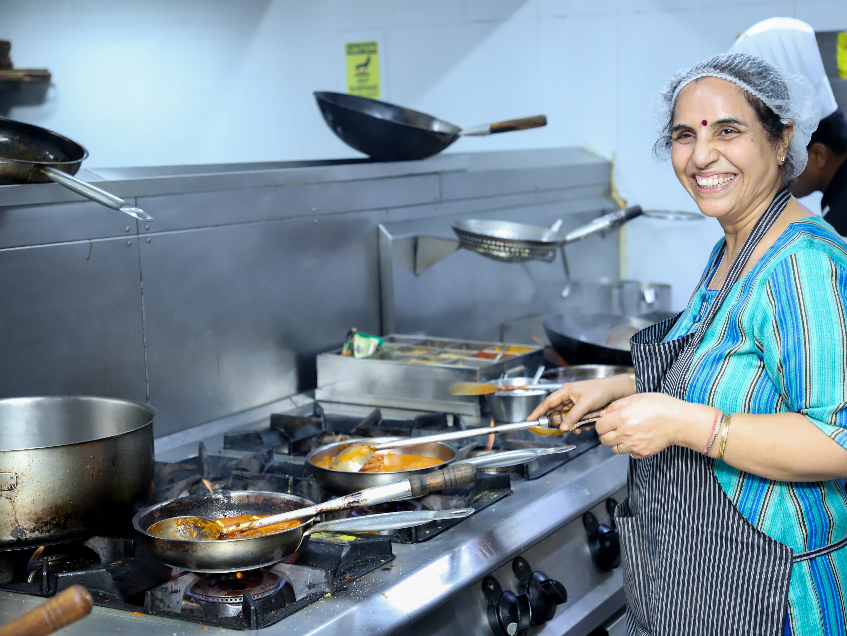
Question: With the ladle with wooden handle located at (x=338, y=504) as zero, what's the depth of the hanging black wok located at (x=400, y=127)?
Answer: About 0.95 m.

Question: So how far away from us is the metal strainer basket located at (x=530, y=238) in this picture?
Answer: About 2.87 m.

Question: At what distance from the camera does the frying pan with long handle located at (x=266, y=505) appear?
Answer: About 2.11 m.

